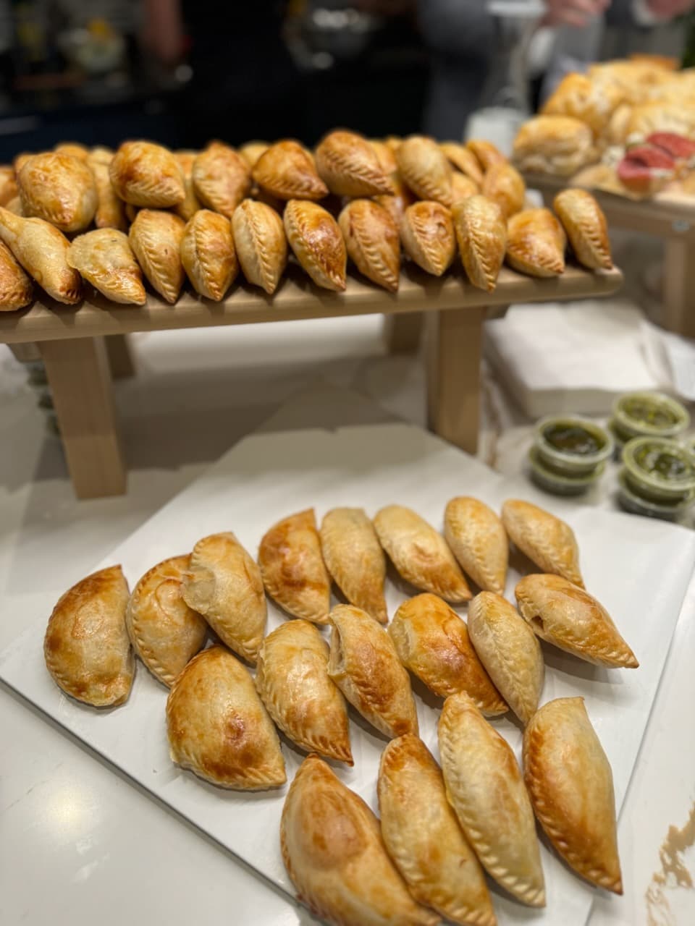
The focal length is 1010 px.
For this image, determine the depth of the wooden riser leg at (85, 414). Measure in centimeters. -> 79.3 centimeters
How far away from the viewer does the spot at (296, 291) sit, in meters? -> 0.740 meters
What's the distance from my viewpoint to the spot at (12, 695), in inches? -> 26.4 inches
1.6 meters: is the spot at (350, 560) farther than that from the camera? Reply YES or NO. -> NO
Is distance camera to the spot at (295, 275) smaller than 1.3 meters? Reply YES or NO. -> YES
